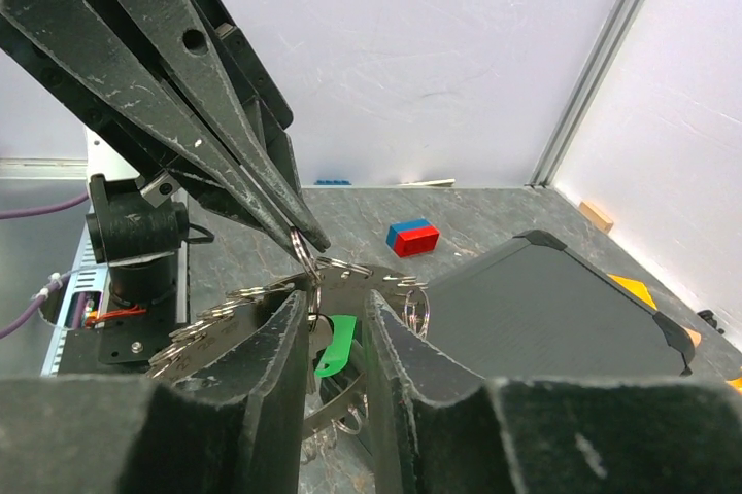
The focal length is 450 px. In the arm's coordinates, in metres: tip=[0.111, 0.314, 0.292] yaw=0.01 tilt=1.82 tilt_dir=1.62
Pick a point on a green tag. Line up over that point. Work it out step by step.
Green tag: pixel (346, 321)
Going straight down, the gripper lands: below the image
Offset right in the image ≈ 0.007 m
Offset up in the image ≈ 0.010 m
Image right, in the arm's axes = (cos(yaw), sin(yaw)) = (cos(0.01), sin(0.01)) = (1.000, 0.010)
Image up, in the arm's axes = (-sin(yaw), cos(yaw)) = (-0.010, 1.000)
Move = offset right × image right + offset up × image up = 0.007 × (1.000, 0.010) + 0.010 × (-0.010, 1.000) = (0.007, 0.010) m
New position = tip + move = (0.111, 0.314) + (0.007, 0.010) = (0.118, 0.324) m
Length of the move = √(0.007² + 0.010²) = 0.012 m
Lined up before the move (within 0.02 m)? 0.012 < 0.02, so yes
